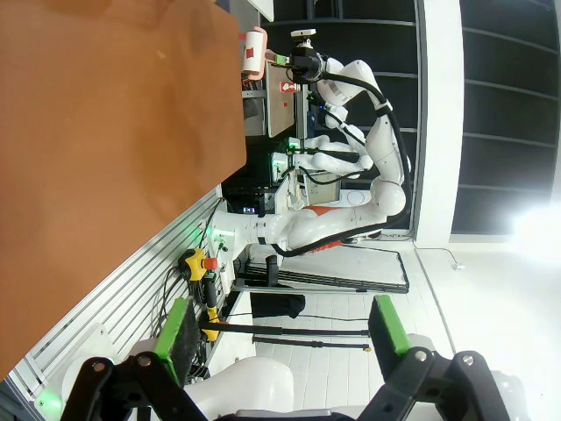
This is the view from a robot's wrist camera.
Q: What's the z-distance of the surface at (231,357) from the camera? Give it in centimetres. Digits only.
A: 128
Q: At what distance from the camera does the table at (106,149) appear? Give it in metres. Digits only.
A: 0.46
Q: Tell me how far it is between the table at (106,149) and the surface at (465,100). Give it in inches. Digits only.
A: 178
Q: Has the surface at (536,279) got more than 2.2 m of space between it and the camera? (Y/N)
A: Y
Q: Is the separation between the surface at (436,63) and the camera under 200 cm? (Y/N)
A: N
